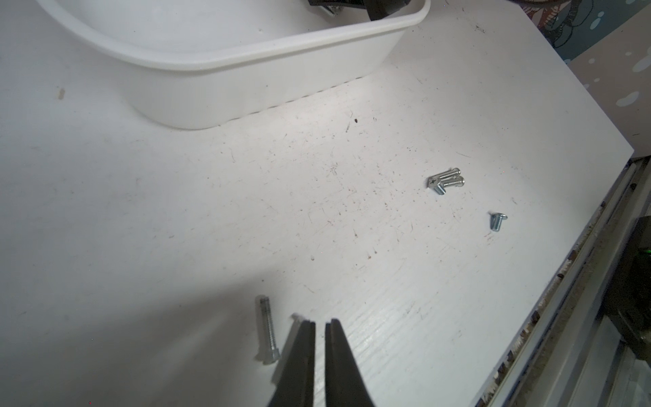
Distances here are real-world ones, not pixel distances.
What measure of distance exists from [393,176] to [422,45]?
190 mm

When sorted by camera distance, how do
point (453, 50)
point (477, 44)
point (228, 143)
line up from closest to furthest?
point (228, 143) < point (453, 50) < point (477, 44)

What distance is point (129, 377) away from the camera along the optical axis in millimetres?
107

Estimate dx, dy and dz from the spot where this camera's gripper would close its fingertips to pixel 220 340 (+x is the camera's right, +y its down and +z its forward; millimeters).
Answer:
(-54, 21, 27)

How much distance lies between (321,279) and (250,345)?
0.174 feet

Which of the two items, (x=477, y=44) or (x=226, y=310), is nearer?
(x=226, y=310)

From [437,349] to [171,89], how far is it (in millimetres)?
219

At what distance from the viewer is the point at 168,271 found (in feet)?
0.409

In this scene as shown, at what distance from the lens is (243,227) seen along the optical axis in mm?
144

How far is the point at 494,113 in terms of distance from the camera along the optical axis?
11.22 inches

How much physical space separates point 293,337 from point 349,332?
0.036 metres

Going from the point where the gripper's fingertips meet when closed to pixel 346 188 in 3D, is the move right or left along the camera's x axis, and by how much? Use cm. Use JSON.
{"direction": "right", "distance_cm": 1.9}

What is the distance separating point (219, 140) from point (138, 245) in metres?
0.076

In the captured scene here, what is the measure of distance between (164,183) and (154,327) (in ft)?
0.243

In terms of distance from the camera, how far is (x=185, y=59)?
9.5 cm

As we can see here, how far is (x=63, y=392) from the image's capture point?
0.099 metres

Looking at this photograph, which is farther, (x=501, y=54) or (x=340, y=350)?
(x=501, y=54)

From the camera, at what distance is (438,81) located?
0.268m

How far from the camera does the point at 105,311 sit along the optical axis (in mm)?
111

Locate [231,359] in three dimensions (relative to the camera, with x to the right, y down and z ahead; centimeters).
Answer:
(-4.8, 8.0, 12.1)

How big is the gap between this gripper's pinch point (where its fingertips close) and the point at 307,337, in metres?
0.015

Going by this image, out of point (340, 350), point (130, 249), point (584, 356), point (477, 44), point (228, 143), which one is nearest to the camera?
point (340, 350)

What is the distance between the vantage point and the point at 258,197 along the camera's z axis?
154 millimetres

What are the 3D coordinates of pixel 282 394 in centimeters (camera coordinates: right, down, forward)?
(-1.0, 4.8, 6.0)

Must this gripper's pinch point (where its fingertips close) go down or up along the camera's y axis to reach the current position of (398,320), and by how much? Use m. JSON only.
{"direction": "down", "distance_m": 0.028}

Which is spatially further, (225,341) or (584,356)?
(584,356)

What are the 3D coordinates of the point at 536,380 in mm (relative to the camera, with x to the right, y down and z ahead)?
(179, 141, 189)
